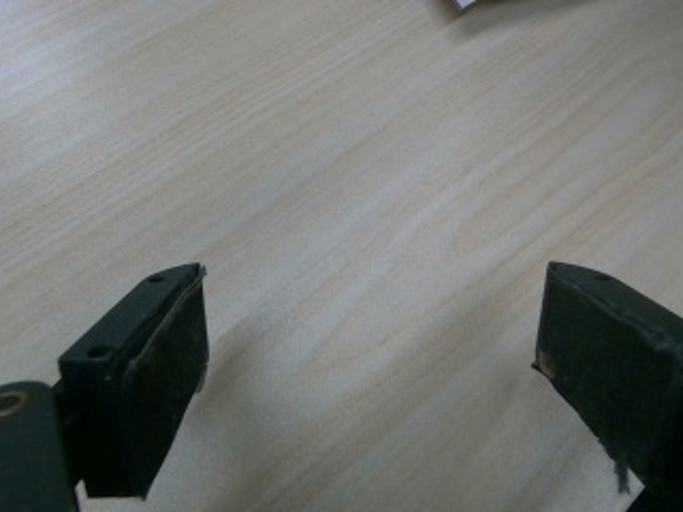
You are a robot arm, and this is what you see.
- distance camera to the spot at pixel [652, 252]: 0.128 m
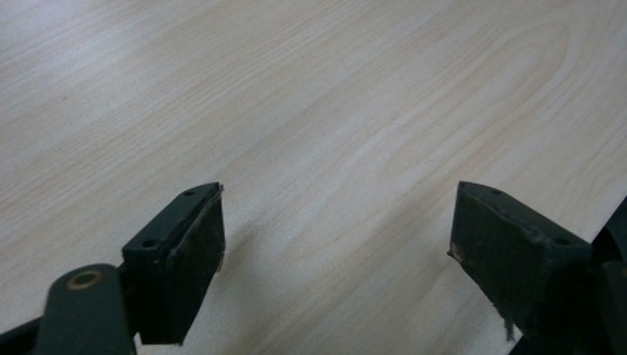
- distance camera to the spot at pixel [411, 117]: 0.138 m
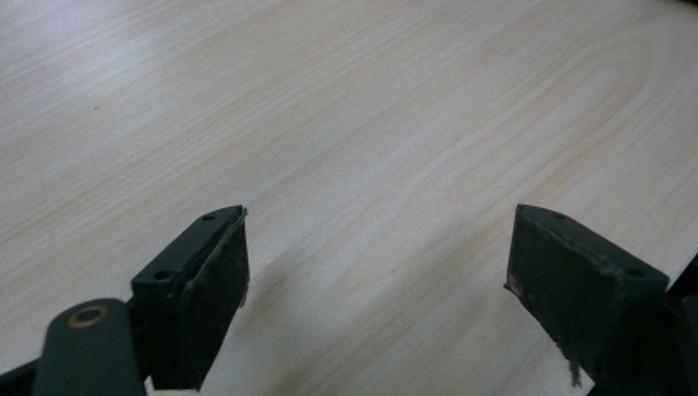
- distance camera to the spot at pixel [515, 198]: 0.130 m
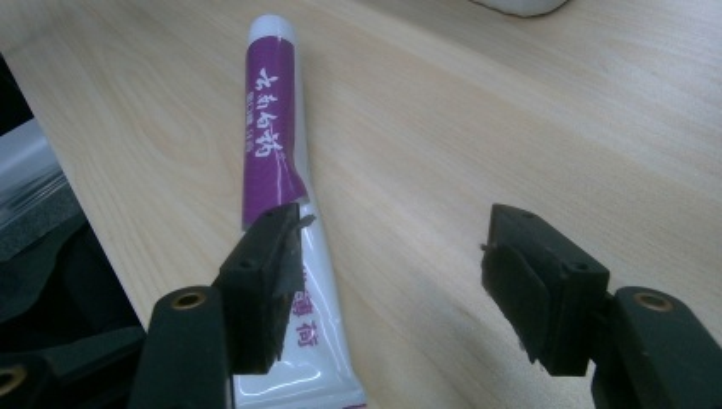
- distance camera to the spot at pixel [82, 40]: 0.298 m
